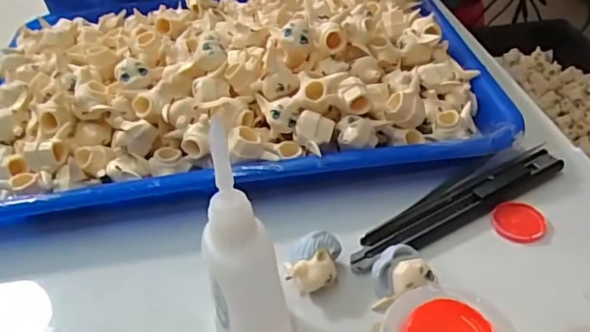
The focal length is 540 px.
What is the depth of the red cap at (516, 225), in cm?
27.6
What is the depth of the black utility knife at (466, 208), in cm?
28.5
